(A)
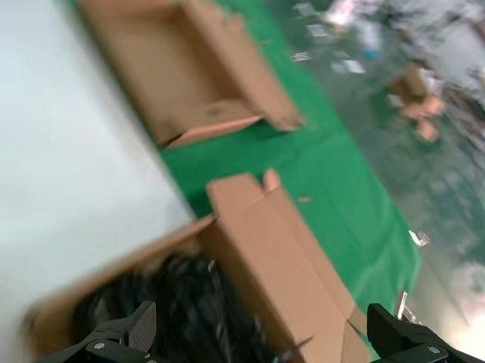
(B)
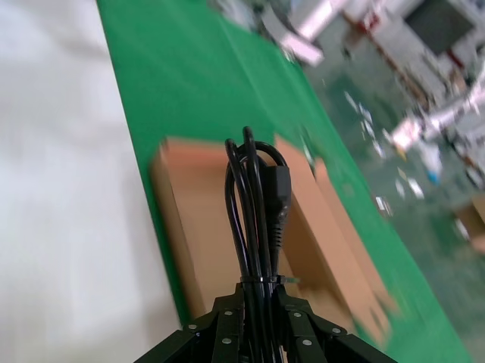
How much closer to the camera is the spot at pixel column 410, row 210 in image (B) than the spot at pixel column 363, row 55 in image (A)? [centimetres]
94.8 centimetres

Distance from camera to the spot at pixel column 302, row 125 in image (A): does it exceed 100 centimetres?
no

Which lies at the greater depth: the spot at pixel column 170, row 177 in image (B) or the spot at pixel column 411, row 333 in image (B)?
the spot at pixel column 411, row 333 in image (B)

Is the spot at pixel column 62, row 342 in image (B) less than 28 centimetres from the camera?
yes

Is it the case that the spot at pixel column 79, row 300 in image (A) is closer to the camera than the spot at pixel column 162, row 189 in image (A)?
yes

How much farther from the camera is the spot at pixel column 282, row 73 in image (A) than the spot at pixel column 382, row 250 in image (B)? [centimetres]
13.2 centimetres

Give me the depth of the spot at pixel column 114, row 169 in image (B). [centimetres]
about 32.0 centimetres

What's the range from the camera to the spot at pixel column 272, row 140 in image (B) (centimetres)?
about 57.6 centimetres

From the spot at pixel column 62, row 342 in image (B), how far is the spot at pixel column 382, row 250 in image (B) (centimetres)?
about 57.1 centimetres

